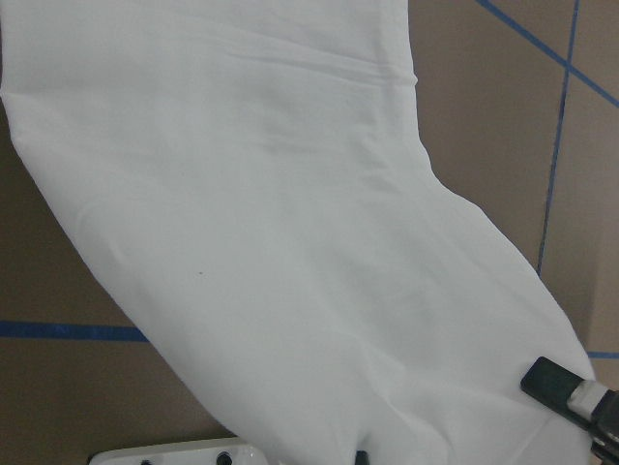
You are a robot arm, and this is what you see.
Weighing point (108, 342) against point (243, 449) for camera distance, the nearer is point (108, 342).
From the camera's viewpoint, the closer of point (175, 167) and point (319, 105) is point (175, 167).
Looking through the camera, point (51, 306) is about 11.4 inches away.
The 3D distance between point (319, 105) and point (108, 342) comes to 9.8 inches.
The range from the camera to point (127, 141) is 11.7 inches.
